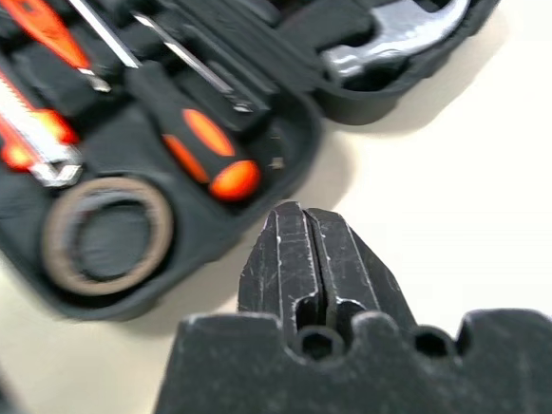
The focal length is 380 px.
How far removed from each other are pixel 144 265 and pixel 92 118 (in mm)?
91

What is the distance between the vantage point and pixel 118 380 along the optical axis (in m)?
0.147

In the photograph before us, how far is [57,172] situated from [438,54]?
188mm

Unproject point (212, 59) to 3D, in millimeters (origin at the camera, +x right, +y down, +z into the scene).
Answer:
(-33, -78, 198)

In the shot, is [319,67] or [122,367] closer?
[122,367]

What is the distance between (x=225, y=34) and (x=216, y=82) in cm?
2.6

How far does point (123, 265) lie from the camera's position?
15.3 centimetres

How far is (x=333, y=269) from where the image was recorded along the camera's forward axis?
0.227ft

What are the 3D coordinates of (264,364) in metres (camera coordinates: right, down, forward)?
(-0.001, 0.020, 0.048)

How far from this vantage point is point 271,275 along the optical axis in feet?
0.226

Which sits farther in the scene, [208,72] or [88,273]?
[208,72]

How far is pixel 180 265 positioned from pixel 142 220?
31 millimetres

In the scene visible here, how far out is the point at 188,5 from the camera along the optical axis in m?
0.202

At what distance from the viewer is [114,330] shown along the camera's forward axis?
0.507 feet

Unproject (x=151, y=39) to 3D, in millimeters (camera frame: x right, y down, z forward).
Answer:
(-66, -89, 199)

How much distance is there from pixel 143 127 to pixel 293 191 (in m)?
0.076

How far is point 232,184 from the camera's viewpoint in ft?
0.533

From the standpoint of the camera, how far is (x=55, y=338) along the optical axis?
0.154m

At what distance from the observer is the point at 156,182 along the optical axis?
0.164 m

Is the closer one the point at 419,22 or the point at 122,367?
the point at 122,367

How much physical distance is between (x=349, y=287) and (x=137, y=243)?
11.5 cm
